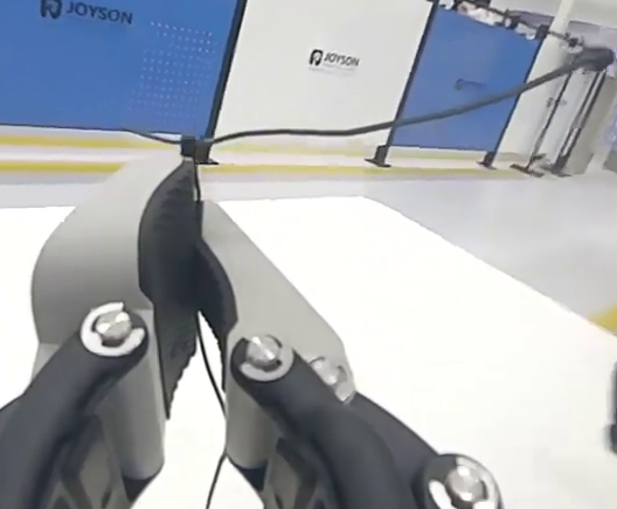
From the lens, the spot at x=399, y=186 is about 3.56 m away.
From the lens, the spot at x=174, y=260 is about 0.11 m away.
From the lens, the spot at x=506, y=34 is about 4.04 m away.
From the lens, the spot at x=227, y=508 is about 0.29 m away.
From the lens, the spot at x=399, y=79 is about 3.49 m away.
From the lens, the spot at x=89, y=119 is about 2.22 m away.
